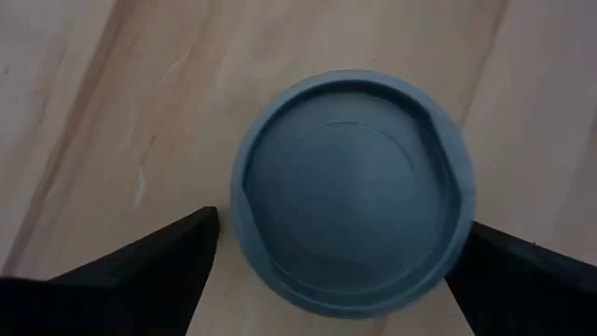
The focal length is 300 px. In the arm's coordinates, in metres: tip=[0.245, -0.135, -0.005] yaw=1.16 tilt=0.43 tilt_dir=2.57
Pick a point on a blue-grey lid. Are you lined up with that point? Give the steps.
Blue-grey lid: at (352, 191)
Where the gripper would land: (328, 222)
Offset right in the image ~ 0.005 m
Offset up in the image ~ 0.011 m
Image right, in the arm's axes = (cos(yaw), sin(yaw)) = (cos(1.16), sin(1.16)) = (0.399, 0.917)
Image up, in the arm's axes = (-sin(yaw), cos(yaw)) = (-0.917, 0.399)
Move = offset right * image right + offset up * image up = 0.005 * (0.399, 0.917) + 0.011 * (-0.917, 0.399) = (-0.008, 0.009) m
New position = tip + move = (0.245, -0.135) + (-0.008, 0.009) = (0.237, -0.126) m
Length of the move = sqrt((-0.008)**2 + 0.009**2) = 0.012 m
Lined up (within 0.02 m)? 0.012 < 0.02, so yes
